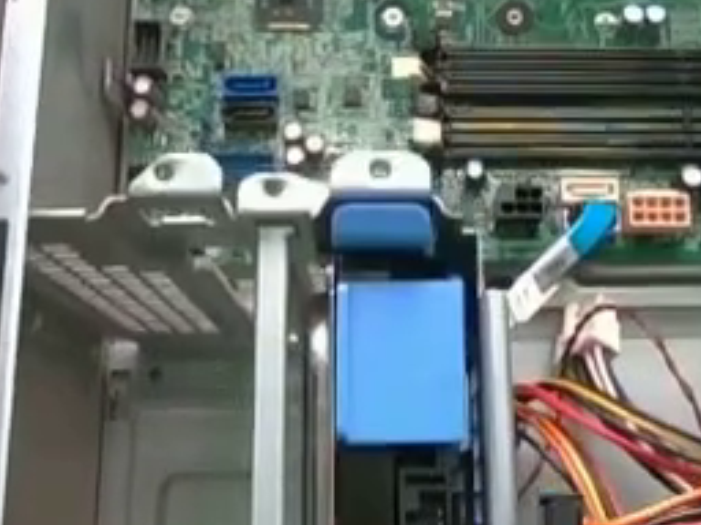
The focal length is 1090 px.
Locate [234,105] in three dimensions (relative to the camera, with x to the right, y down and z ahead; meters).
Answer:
(-0.035, -0.048, 0.332)

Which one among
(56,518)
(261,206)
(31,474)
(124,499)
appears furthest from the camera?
(124,499)

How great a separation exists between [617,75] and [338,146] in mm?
90

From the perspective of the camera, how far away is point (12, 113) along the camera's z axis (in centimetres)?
17.9

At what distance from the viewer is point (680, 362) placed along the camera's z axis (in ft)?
1.08

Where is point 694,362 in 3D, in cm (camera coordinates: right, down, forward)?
(10.6, 3.1, 32.8)

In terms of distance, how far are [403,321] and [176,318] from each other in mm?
128

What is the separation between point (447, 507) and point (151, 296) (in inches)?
4.37

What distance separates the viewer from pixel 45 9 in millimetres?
185

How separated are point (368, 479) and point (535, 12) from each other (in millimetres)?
207

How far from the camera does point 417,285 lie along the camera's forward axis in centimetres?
18.1

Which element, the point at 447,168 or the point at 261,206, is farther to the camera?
the point at 447,168

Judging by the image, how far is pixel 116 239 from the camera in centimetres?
20.6

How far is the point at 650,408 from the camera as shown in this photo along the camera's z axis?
32.5 centimetres

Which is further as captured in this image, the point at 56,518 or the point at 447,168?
the point at 447,168

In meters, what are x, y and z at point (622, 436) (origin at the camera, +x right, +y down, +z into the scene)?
(0.071, 0.045, 0.279)

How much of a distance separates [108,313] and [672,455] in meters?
0.15

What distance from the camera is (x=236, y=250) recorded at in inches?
8.27

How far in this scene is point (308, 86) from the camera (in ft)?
1.11

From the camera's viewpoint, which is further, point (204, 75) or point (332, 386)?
point (204, 75)

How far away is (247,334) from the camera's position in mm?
317

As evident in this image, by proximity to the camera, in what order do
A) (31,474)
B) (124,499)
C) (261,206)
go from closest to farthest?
(261,206) → (31,474) → (124,499)

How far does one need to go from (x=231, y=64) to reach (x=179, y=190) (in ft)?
0.54
